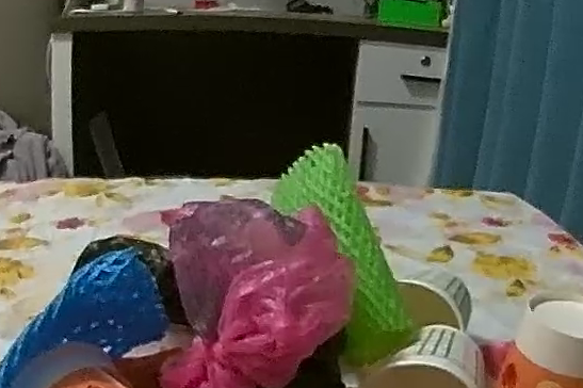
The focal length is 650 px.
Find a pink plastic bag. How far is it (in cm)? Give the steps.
Pixel: (265, 284)
Edge pixels: (187, 312), (345, 323)
Size in the image = sqrt((345 - 187)**2 + (323 - 312)**2) = 158 px
Actual size ~ 6.2 cm
Depth = focal length * actual size / size in the image = 650 * 6.2 / 158 = 25.5 cm
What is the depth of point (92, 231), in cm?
55.7
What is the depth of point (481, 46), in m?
1.269
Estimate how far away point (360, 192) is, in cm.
73.4
